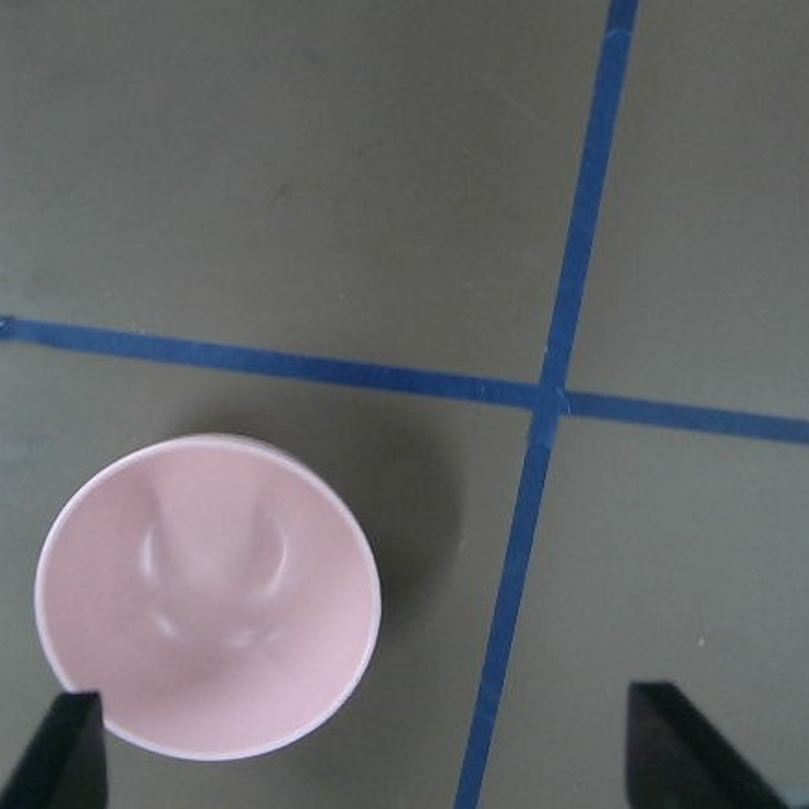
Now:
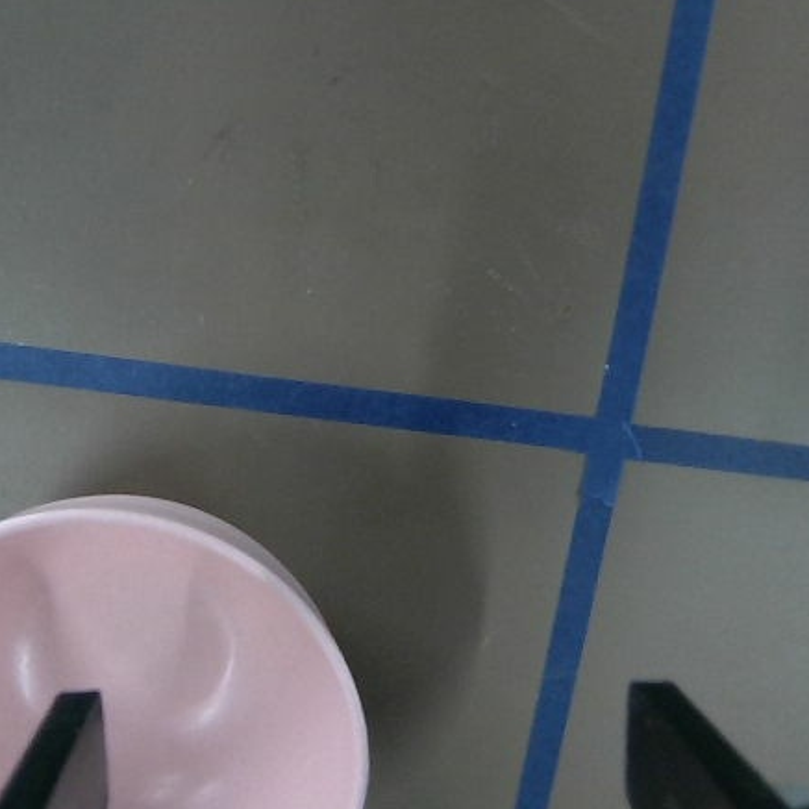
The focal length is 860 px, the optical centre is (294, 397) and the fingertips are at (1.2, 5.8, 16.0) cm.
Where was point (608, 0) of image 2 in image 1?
[546, 99]
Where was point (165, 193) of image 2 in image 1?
[243, 230]
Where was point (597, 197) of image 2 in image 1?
[539, 232]
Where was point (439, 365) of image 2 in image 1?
[430, 348]
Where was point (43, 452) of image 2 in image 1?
[155, 409]
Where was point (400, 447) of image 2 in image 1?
[403, 405]
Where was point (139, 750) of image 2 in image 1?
[222, 616]
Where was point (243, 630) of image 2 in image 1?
[294, 531]
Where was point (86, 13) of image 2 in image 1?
[192, 108]
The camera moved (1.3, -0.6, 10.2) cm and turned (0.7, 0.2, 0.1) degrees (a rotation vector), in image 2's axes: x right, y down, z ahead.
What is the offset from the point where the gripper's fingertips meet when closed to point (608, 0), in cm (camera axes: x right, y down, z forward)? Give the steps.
Match in image 1: (546, 99)
Lens distortion: small
Without the rotation = (546, 99) rotated by (-0.7, -0.2, -0.1) degrees = (541, 111)
Shift in y = 111 - 0 = 111 px
Pixels from centre = 111 - 397 = -286 px
Depth = (focal length * move down - pixels from centre * move ahead) / shift = (860 * (-0.6) - (-286) * 10.2) / 111 = (-516 - (-2917.2)) / 111 = 2401.2 / 111 = 21.6 cm
Right of the camera = (x - centre x) * depth / focal length = (608 - 294) * 21.6 / 860 = 7.9 cm
Down from the camera = (y - centre y) * depth / focal length = (0 - 397) * 21.6 / 860 = -10.0 cm
From the fingertips = (right, down, depth) - fingertips = (7.9, -10.0, 21.6) - (1.2, 5.8, 16.0) = (6.7, -15.8, 5.6) cm
Between the fingers? no
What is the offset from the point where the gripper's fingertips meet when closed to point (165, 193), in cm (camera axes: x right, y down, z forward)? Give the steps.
Match in image 1: (243, 230)
Lens distortion: small
Without the rotation = (243, 230) rotated by (-0.7, -0.2, -0.1) degrees = (240, 241)
Shift in x = 240 - 165 = 75 px
Pixels from centre = 240 - 294 = -54 px
Depth = (focal length * move right - pixels from centre * move ahead) / shift = (860 * 1.3 - (-54) * 10.2) / 75 = (1118 - (-550.8)) / 75 = 1668.8 / 75 = 22.3 cm
Right of the camera = (x - centre x) * depth / focal length = (165 - 294) * 22.3 / 860 = -3.3 cm
Down from the camera = (y - centre y) * depth / focal length = (193 - 397) * 22.3 / 860 = -5.3 cm
From the fingertips = (right, down, depth) - fingertips = (-3.3, -5.3, 22.3) - (1.2, 5.8, 16.0) = (-4.5, -11.1, 6.3) cm
Between the fingers? no
